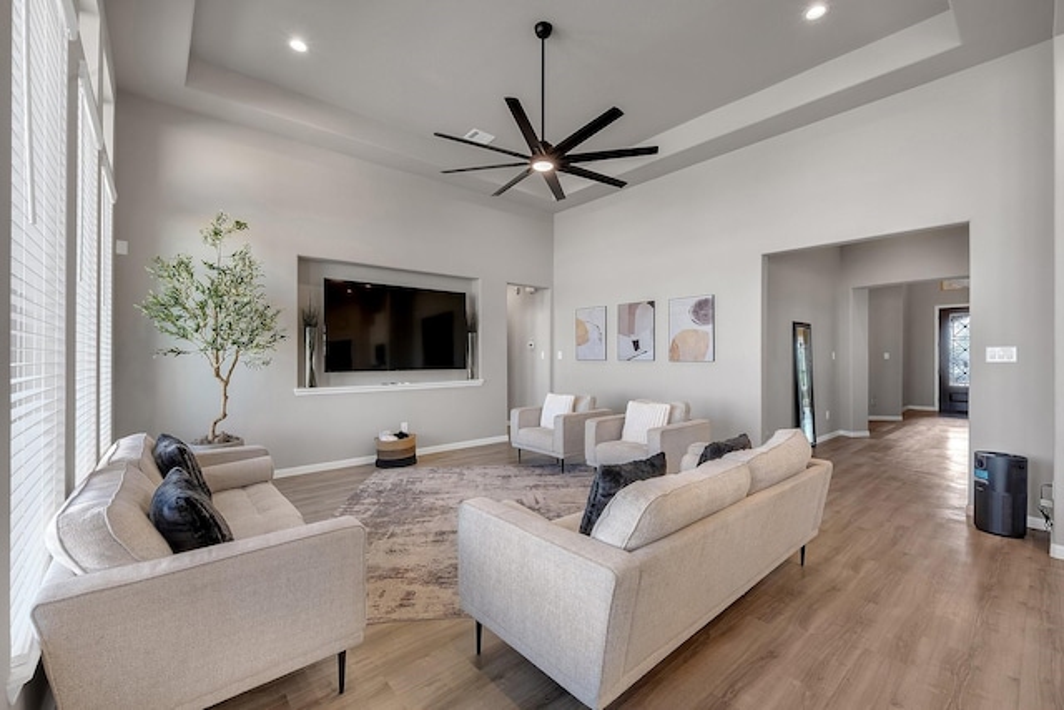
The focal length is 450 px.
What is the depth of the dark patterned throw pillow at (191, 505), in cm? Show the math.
Edges: (170, 470), (222, 543)
Actual span ≈ 31.2 cm
Span in the image = sqrt((222 - 170)^2 + (543 - 470)^2) = 90 px
Distance from the camera = focal length * actual span / span in the image = 450 * 31.2 / 90 = 156.0 cm
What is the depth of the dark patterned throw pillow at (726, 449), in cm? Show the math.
Edges: (698, 457), (750, 440)
Actual span ≈ 28.3 cm
Span in the image = sqrt((750 - 698)^2 + (457 - 440)^2) = 55 px
Distance from the camera = focal length * actual span / span in the image = 450 * 28.3 / 55 = 231.5 cm
